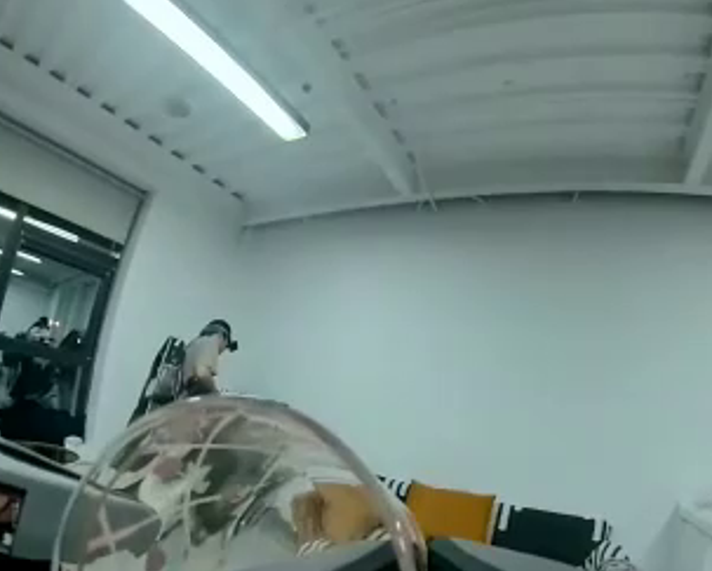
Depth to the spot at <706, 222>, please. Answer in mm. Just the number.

1548

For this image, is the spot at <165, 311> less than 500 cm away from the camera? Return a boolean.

true

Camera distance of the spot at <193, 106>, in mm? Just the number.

2410

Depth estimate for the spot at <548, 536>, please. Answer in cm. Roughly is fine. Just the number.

133

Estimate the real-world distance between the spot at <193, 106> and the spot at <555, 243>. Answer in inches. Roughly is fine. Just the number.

101

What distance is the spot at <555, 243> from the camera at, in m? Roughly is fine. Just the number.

2.01

